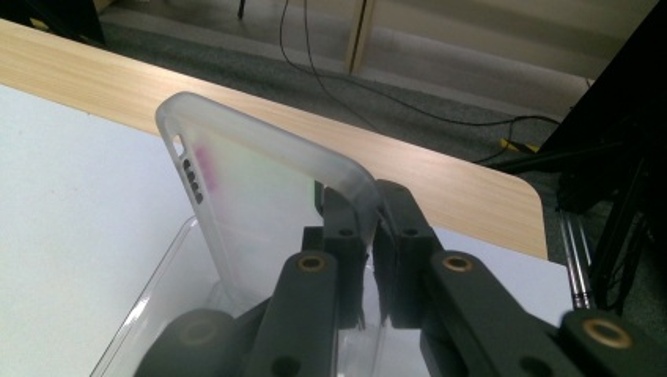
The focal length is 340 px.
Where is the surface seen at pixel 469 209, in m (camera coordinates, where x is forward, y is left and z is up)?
(0.307, -0.123, -0.020)

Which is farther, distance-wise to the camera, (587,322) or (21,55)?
(21,55)

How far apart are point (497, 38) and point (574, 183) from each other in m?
0.582

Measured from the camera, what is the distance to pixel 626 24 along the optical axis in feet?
3.612

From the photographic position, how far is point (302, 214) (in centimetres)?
11.6

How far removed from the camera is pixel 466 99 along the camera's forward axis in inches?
60.30

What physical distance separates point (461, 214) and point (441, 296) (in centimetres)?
25.5

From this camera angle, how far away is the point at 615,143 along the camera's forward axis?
38.95 inches

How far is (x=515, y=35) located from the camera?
3.942ft

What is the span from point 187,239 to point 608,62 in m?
1.527

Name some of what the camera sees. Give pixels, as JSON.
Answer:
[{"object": "see-through phone case", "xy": [260, 195]}]

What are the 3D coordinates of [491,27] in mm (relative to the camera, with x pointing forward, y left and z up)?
(1198, -560, 566)

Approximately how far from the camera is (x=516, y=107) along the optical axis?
5.080 ft

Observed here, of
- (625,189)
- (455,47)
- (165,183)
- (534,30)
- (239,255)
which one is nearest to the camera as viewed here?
(239,255)

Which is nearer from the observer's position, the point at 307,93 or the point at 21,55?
the point at 21,55

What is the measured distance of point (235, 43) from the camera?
155.9 cm

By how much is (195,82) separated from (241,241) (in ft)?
0.850

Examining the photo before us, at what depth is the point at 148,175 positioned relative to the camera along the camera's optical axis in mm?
257
